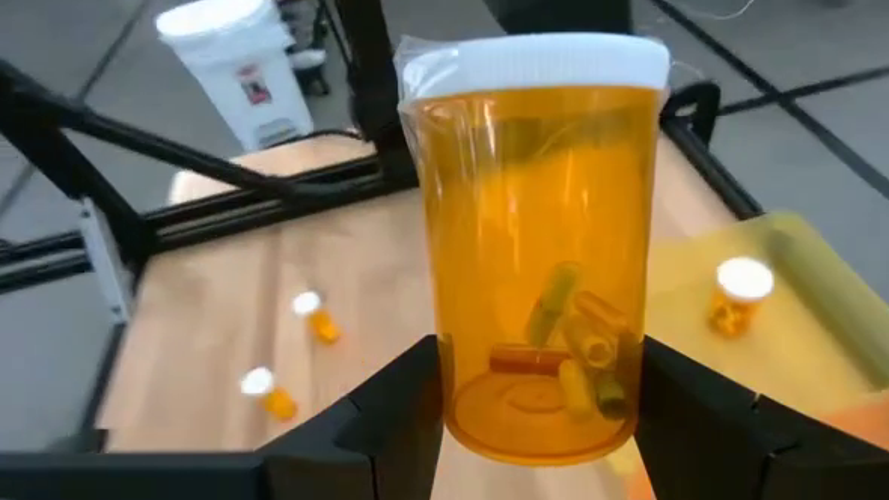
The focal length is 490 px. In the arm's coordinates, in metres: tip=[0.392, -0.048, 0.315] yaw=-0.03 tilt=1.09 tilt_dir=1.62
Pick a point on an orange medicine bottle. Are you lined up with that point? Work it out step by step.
Orange medicine bottle: pixel (537, 253)
Spot straight below the gripper: (531, 351)
Offset right in the image ≈ 0.003 m
Offset up in the image ≈ -0.005 m (as if seen from straight overhead; perspective puts the point's pixel above the landing spot)
Image right, in the arm's axes = (cos(yaw), sin(yaw)) = (cos(-0.03), sin(-0.03)) = (1.000, -0.030)
Image up, in the arm's axes = (-sin(yaw), cos(yaw)) = (0.030, 1.000)
Move = offset right * image right + offset up * image up = 0.003 * (1.000, -0.030) + (-0.005) * (0.030, 1.000) = (0.003, -0.005) m
Target = tip + move = (0.392, -0.048) + (0.003, -0.005) = (0.395, -0.053) m
Distance to move = sqrt(0.003^2 + (-0.005)^2) = 0.006 m
Lined up (within 0.02 m)? 0.006 < 0.02, so yes
